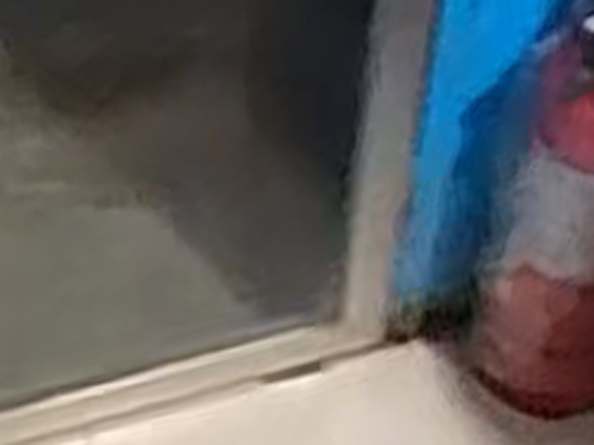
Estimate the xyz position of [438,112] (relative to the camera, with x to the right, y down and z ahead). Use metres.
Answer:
(0.133, -0.103, 1.738)

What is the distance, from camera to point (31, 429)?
68.82 inches

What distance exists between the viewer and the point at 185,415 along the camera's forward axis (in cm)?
183.7

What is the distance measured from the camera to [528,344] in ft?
6.000

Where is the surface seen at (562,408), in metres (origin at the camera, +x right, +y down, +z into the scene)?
(0.267, 0.187, 1.882)

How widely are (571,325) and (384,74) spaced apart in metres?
0.329

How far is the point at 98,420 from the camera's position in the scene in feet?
5.849

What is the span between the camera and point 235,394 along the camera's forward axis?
185.4 cm

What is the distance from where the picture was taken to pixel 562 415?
6.172ft

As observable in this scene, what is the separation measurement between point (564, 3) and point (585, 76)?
0.131 meters

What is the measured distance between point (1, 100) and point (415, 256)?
61.2 cm

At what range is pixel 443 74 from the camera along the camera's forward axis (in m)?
1.707

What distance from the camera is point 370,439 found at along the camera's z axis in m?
1.978

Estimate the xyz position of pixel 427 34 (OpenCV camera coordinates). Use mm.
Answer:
(118, -171, 1677)

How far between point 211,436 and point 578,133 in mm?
510

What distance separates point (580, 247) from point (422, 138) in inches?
7.12

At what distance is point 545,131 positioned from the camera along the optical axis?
1601 millimetres
